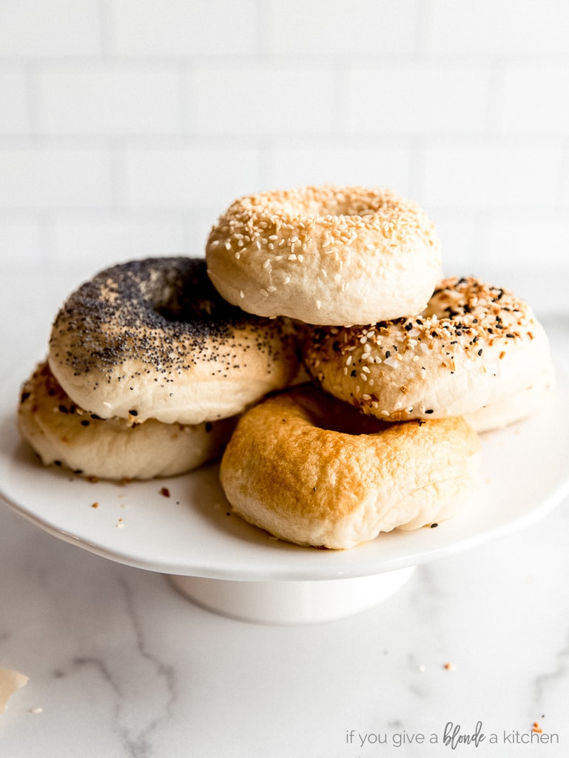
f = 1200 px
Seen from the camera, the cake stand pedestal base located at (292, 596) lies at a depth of 49.5 centimeters.
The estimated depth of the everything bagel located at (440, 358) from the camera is 48.8 centimeters.
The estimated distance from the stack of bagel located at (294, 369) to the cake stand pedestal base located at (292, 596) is 10.4 centimeters.
